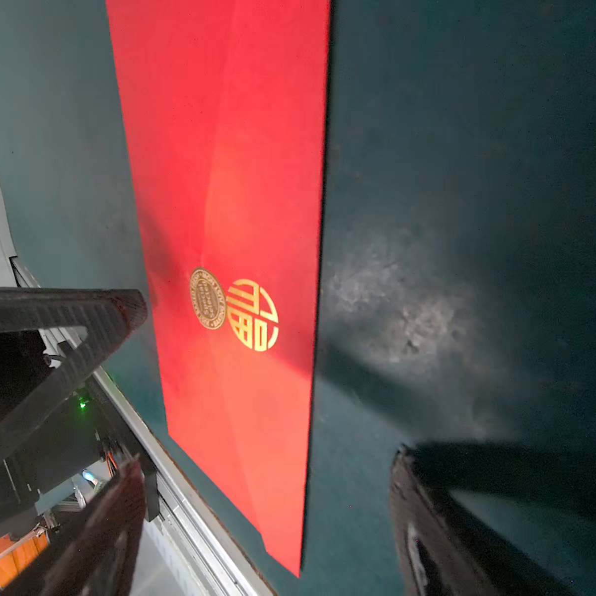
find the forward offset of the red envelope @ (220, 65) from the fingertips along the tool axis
2.1 in along the approach axis.
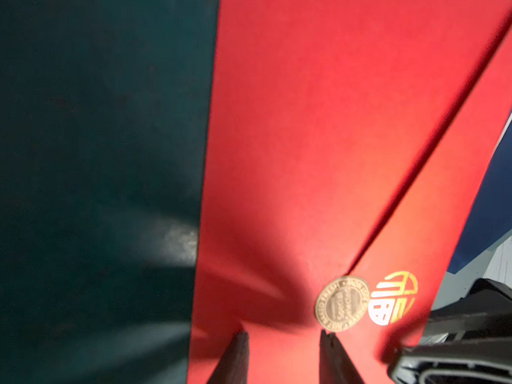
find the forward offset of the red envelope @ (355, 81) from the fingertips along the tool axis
0.6 in along the approach axis.
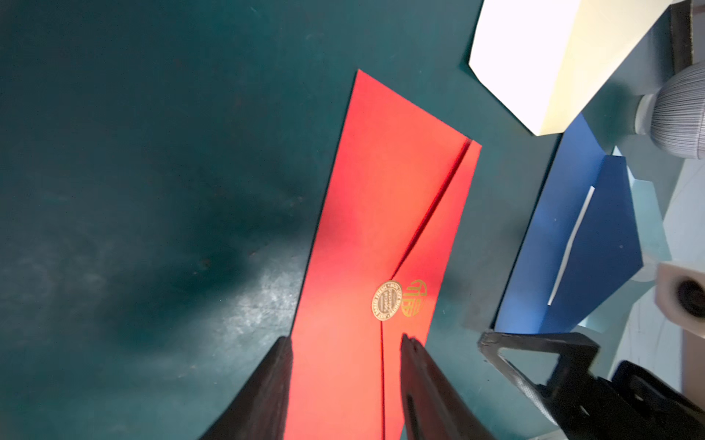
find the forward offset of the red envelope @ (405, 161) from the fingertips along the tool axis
3.2 in along the approach axis.
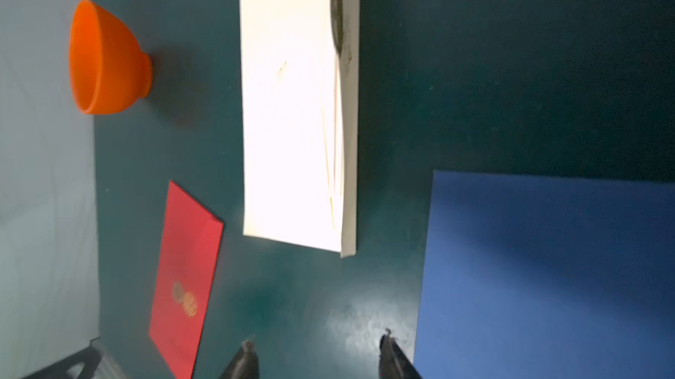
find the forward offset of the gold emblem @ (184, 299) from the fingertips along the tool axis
6.4 in along the approach axis.
